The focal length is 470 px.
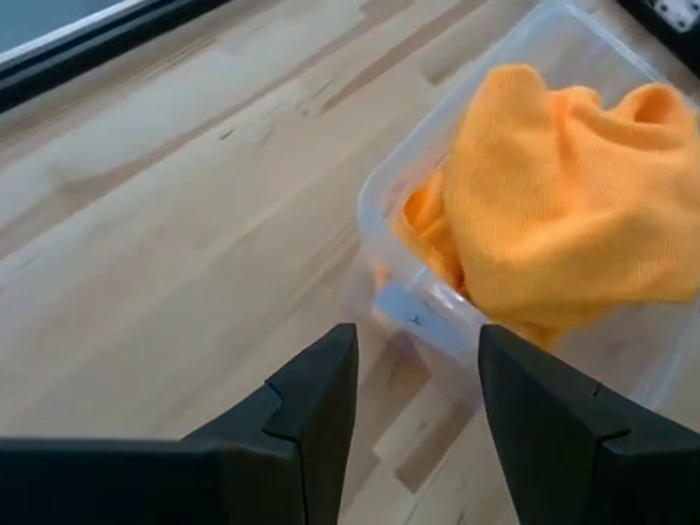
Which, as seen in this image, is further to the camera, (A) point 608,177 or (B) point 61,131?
(B) point 61,131

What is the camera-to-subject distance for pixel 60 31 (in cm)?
37.9

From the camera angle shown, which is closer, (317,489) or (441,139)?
(317,489)

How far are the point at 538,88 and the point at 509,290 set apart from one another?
122 millimetres

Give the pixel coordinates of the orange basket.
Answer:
(407, 298)

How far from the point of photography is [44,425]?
0.299 meters

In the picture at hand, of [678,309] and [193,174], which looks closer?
[678,309]

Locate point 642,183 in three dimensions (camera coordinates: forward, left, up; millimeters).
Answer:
(231, -150, 41)

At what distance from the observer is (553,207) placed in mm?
250

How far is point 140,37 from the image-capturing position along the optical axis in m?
0.402

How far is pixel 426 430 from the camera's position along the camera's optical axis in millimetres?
348

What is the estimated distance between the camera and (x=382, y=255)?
0.232m

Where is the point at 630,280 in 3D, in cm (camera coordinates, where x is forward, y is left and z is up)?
(23.2, -14.4, -0.9)

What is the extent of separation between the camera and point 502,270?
0.239m

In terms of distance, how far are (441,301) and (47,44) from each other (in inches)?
14.12

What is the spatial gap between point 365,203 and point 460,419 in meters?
0.208

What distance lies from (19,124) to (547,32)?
0.385m

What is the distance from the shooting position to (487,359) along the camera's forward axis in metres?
0.096
